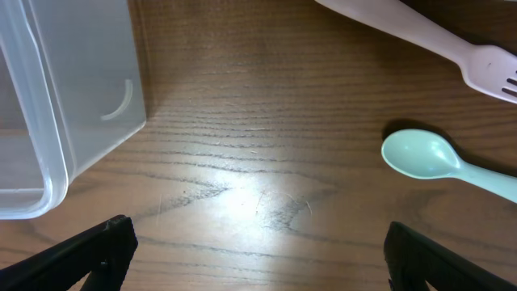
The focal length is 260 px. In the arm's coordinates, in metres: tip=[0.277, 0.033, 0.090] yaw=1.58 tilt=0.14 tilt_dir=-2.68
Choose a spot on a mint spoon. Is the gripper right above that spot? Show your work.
Mint spoon: pixel (424, 156)
Going straight down, the gripper lands at: (265, 150)
Offset right in the image ≈ 0.109 m
Offset up in the image ≈ 0.002 m
Image right, in the arm's axes = (cos(yaw), sin(yaw)) = (cos(1.58), sin(1.58)) = (-0.009, 1.000)
Image up, in the arm's axes = (-sin(yaw), cos(yaw)) = (-1.000, -0.009)
Move = offset right × image right + offset up × image up = 0.109 × (-0.009, 1.000) + 0.002 × (-1.000, -0.009) = (-0.003, 0.109) m
Target = tip + move = (0.277, 0.033) + (-0.003, 0.109) = (0.274, 0.142) m
Length of the move = √((-0.003)² + 0.109²) = 0.109 m
Lined up (within 0.02 m)? 0.109 ≥ 0.02, so no
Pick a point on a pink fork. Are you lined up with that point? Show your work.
Pink fork: pixel (436, 36)
Going straight down, the gripper lands at: (265, 150)
Offset right in the image ≈ 0.100 m
Offset up in the image ≈ 0.077 m
Image right, in the arm's axes = (cos(yaw), sin(yaw)) = (cos(1.58), sin(1.58)) = (-0.009, 1.000)
Image up, in the arm's axes = (-sin(yaw), cos(yaw)) = (-1.000, -0.009)
Move = offset right × image right + offset up × image up = 0.100 × (-0.009, 1.000) + 0.077 × (-1.000, -0.009) = (-0.078, 0.099) m
Target = tip + move = (0.277, 0.033) + (-0.078, 0.099) = (0.199, 0.132) m
Length of the move = √((-0.078)² + 0.099²) = 0.126 m
Lined up (within 0.02 m)? 0.126 ≥ 0.02, so no
